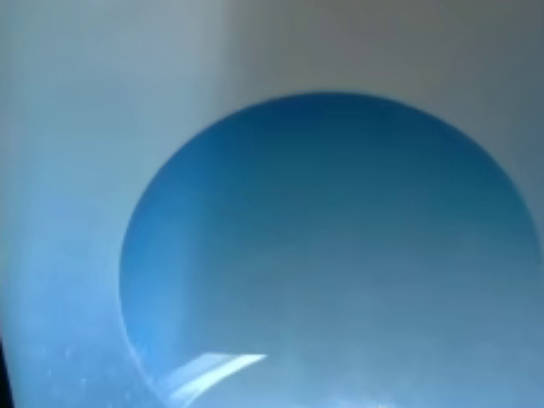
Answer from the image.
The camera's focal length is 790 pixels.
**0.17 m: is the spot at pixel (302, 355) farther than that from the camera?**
Nope.

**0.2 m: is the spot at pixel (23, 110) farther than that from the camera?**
Nope.

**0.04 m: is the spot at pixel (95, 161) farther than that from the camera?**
Yep.

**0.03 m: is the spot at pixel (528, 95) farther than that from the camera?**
Yep.

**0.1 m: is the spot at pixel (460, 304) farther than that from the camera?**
Nope.

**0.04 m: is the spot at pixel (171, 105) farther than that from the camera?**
Yep.

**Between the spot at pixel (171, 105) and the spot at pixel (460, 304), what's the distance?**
I get 0.035 m.

